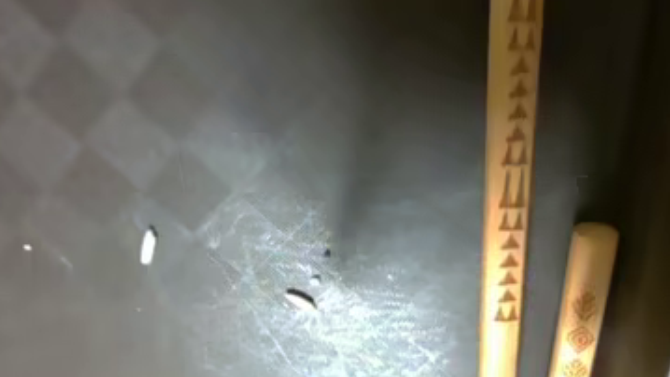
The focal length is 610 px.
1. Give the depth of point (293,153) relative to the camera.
approx. 10.8 centimeters
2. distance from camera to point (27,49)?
approx. 11.0 centimeters
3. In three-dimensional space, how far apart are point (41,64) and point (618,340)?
approx. 11.5 centimeters
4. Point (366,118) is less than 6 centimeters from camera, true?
nope
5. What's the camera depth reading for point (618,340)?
approx. 10.9 centimeters
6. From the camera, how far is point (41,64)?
approx. 11.0 centimeters
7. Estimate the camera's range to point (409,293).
approx. 11.4 centimeters
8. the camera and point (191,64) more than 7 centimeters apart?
yep
